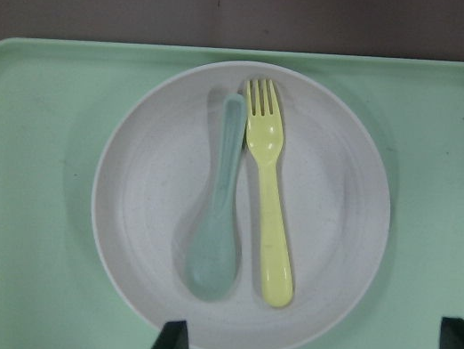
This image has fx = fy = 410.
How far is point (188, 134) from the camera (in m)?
0.29
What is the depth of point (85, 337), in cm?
30.5
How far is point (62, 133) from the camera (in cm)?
29.3
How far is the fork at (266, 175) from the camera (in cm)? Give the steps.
Physical span ≈ 16.1 cm
Edges: (261, 81), (275, 306)
Apparent span = √((275 - 261)² + (306 - 81)²) = 225 px
Distance from the camera = focal length · physical span / apparent span = 410 · 16.1 / 225 = 29.3 cm
